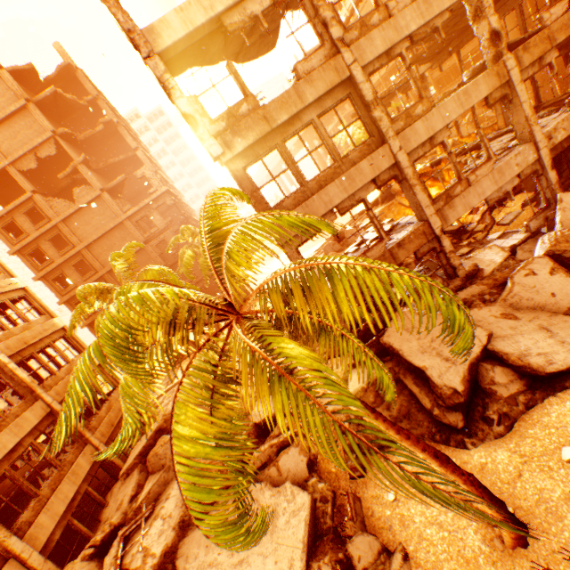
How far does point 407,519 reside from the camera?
710 centimetres

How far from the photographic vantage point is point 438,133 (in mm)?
9789

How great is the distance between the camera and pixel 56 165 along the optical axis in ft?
101

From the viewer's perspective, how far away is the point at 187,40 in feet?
26.3

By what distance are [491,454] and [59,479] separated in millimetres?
15176

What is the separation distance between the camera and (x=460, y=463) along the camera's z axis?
7.18m

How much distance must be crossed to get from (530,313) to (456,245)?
6.84 m

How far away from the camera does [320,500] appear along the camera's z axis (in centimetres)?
840

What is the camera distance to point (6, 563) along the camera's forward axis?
28.0 feet

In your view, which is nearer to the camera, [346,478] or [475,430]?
[475,430]

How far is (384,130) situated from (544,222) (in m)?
7.72

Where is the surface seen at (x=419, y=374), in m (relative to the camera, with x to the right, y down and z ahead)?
(4.09, 2.73, 8.69)

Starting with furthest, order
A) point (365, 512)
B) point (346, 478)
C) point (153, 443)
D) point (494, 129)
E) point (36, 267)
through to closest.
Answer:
point (36, 267) → point (494, 129) → point (153, 443) → point (346, 478) → point (365, 512)

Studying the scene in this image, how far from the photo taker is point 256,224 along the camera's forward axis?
3660mm

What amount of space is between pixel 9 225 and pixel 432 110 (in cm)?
3821

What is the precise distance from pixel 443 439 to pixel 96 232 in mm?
32654

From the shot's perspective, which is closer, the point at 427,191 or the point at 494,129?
the point at 427,191

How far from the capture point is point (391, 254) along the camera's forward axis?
33.1 ft

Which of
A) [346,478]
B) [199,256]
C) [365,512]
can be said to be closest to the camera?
[365,512]

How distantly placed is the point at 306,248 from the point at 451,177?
118ft

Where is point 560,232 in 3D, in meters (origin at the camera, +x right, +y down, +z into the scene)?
(8.89, -1.68, 9.19)

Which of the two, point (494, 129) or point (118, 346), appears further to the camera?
point (494, 129)

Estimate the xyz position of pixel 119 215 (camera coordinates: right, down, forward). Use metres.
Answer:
(-16.59, -6.93, 28.62)
